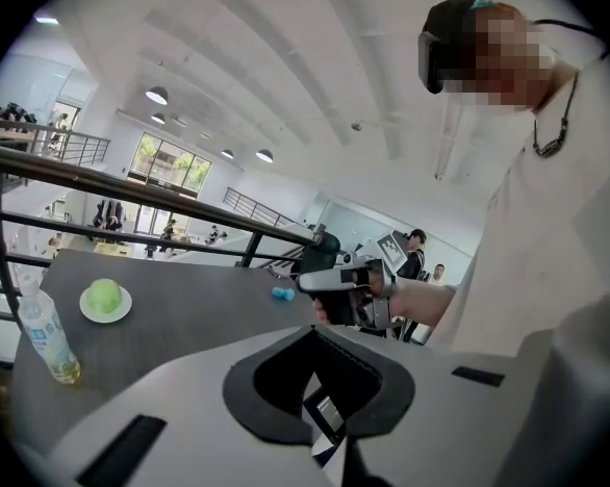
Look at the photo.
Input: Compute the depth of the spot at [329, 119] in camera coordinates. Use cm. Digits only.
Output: 293.6
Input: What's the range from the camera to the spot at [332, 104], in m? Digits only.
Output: 2.572
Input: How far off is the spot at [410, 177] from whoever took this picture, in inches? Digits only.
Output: 115.3
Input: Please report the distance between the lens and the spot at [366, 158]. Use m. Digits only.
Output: 3.543
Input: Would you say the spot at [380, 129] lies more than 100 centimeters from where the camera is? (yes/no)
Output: yes
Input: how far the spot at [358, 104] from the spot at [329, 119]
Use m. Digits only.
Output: 0.831
